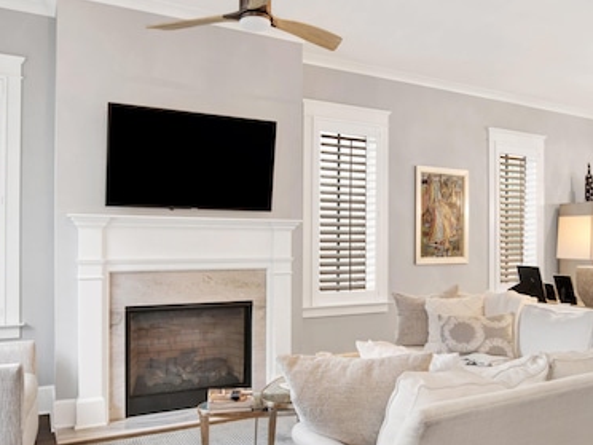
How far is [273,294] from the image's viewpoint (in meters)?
4.49

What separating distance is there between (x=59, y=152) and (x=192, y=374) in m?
1.84

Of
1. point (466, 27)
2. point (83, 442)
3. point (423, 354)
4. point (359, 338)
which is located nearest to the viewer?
point (423, 354)

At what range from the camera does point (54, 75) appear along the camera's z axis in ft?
13.5

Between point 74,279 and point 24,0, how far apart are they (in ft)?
6.41

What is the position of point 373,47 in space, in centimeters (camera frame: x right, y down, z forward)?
(67, -150, 480)

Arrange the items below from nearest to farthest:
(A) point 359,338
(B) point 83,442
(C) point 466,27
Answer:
(B) point 83,442, (C) point 466,27, (A) point 359,338

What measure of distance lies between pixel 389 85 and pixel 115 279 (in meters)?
3.18

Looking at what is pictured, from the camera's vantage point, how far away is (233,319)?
14.5 ft

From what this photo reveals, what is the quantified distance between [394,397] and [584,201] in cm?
592

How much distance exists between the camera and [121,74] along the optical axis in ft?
13.2

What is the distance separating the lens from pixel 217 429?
150 inches

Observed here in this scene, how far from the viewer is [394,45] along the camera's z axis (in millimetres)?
4743

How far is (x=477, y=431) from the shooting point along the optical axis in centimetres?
160

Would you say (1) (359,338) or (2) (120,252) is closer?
(2) (120,252)

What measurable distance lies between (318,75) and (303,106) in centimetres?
38

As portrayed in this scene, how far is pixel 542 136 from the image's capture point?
647cm

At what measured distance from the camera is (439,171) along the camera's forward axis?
5.73 meters

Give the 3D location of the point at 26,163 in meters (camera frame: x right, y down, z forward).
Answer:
(-1.87, -0.41, 4.08)

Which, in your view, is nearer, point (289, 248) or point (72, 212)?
point (72, 212)

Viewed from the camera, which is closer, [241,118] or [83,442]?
[83,442]

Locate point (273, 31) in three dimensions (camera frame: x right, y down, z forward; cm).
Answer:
(-17, -149, 444)

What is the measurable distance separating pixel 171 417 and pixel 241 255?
1.27m
